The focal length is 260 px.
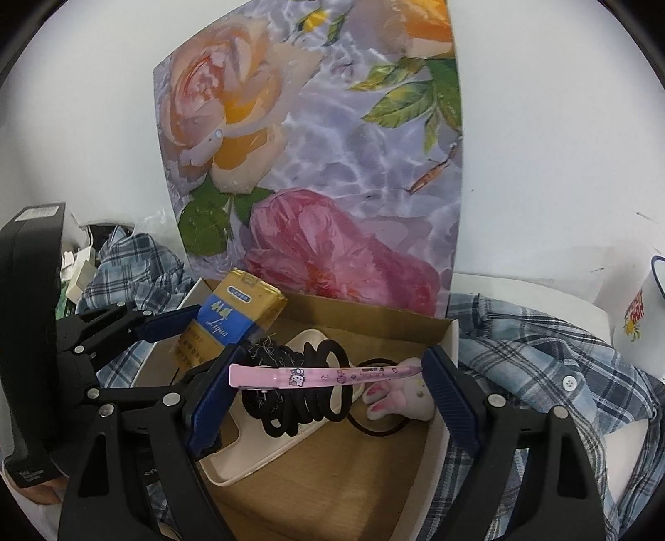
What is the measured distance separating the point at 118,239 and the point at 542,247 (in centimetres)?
61.0

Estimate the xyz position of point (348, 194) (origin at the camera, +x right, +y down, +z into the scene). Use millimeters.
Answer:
(12, -56, 166)

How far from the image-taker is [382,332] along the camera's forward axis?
0.634 feet

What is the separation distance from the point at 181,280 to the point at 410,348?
0.304m

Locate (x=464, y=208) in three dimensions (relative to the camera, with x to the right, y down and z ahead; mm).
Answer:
(120, -63, 203)

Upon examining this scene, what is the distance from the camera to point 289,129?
156 millimetres

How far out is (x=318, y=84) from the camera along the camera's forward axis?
0.130m

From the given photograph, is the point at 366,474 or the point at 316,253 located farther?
the point at 316,253

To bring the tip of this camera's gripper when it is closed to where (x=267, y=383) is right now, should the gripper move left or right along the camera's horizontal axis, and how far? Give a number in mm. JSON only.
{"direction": "left", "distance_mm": 25}

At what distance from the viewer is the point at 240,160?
0.185 metres

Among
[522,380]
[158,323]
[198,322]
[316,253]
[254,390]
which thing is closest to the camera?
[254,390]

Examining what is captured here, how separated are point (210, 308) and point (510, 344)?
226mm

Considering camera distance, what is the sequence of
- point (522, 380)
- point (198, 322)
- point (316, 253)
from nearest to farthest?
point (522, 380), point (198, 322), point (316, 253)

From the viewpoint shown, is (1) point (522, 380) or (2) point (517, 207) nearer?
(1) point (522, 380)

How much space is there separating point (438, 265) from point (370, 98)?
11.8 cm

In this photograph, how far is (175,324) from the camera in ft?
0.517

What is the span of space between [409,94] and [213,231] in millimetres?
216

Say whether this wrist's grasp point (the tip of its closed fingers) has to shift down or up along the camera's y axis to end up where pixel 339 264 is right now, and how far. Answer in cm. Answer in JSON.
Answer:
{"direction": "up", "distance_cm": 4.7}

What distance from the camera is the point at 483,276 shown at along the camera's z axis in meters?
0.245

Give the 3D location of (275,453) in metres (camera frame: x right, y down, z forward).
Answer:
(-0.039, 0.123, 0.145)

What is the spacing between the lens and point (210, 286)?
245mm

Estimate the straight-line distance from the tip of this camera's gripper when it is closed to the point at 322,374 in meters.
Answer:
0.035

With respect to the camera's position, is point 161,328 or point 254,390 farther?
point 161,328

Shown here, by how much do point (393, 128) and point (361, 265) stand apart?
101mm

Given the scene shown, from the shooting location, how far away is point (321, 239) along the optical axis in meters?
0.193

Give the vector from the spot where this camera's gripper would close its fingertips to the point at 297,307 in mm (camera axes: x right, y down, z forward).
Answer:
(-29, -12, 83)

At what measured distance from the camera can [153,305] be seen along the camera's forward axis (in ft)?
0.832
